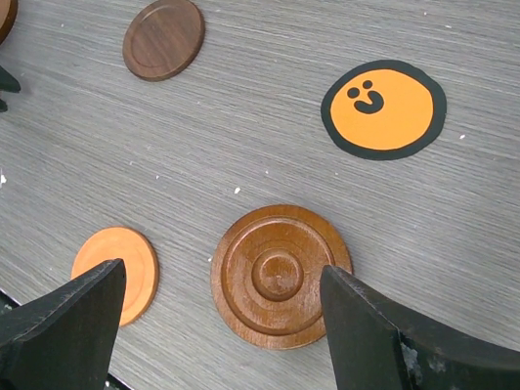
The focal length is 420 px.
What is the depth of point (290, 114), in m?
0.353
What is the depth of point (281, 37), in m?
0.371
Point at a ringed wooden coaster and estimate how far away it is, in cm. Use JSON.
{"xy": [278, 247], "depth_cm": 32.5}
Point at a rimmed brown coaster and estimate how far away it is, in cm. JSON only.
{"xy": [165, 31], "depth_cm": 41.3}
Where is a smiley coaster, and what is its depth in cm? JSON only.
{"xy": [384, 103], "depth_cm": 32.4}
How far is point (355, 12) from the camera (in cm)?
35.1
